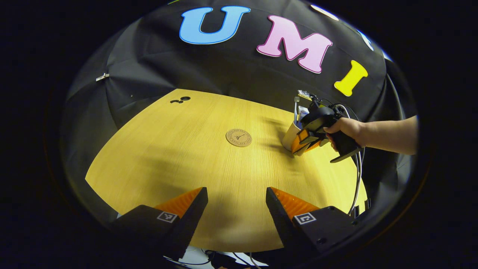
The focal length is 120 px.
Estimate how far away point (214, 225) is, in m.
0.17
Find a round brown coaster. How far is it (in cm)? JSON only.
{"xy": [238, 136], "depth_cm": 40.9}
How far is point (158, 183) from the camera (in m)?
0.21
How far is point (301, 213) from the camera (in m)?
0.08
